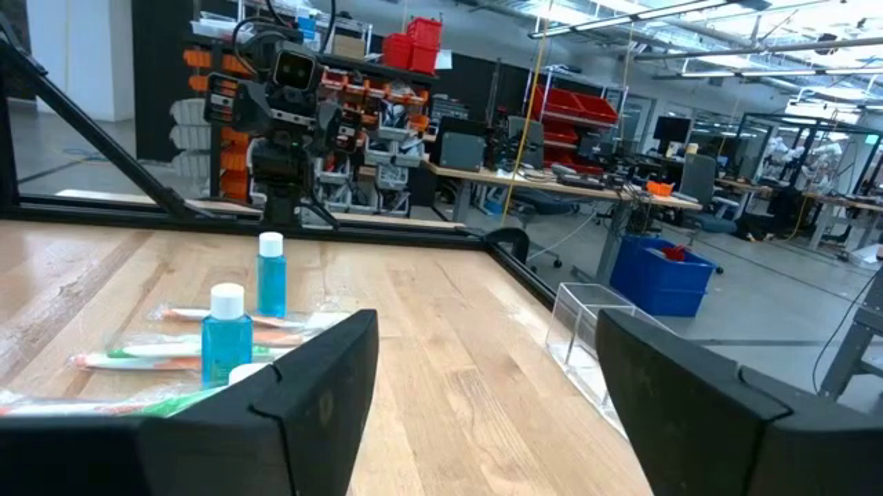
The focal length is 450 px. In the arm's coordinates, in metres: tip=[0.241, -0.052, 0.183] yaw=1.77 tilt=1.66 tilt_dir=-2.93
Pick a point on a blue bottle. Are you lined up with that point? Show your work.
Blue bottle: pixel (228, 339)
Going straight down, the gripper lands: below the picture
Gap right in the picture ≈ -0.152 m
Gap up in the picture ≈ 0.200 m
Picture right, in the arm's axes = (cos(yaw), sin(yaw)) = (cos(1.77), sin(1.77)) = (-0.198, 0.980)
Picture up, in the arm's axes = (-sin(yaw), cos(yaw)) = (-0.980, -0.198)
Move = gap right × picture right + gap up × picture up = -0.152 × (-0.198, 0.980) + 0.200 × (-0.980, -0.198) = (-0.166, -0.189) m
Target = tip + move = (0.241, -0.052) + (-0.166, -0.189) = (0.075, -0.241) m
Distance to move = √((-0.166)² + (-0.189)²) = 0.252 m
Lined up (within 0.02 m)? 0.252 ≥ 0.02, so no
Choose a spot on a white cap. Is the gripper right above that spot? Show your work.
White cap: pixel (228, 294)
Going straight down, the gripper lands: below the picture
Gap right in the picture ≈ -0.154 m
Gap up in the picture ≈ 0.202 m
Picture right, in the arm's axes = (cos(yaw), sin(yaw)) = (cos(1.77), sin(1.77)) = (-0.198, 0.980)
Picture up, in the arm's axes = (-sin(yaw), cos(yaw)) = (-0.980, -0.198)
Move = gap right × picture right + gap up × picture up = -0.154 × (-0.198, 0.980) + 0.202 × (-0.980, -0.198) = (-0.167, -0.191) m
Target = tip + move = (0.241, -0.052) + (-0.167, -0.191) = (0.074, -0.243) m
Distance to move = √((-0.167)² + (-0.191)²) = 0.254 m
Lined up (within 0.02 m)? 0.254 ≥ 0.02, so no
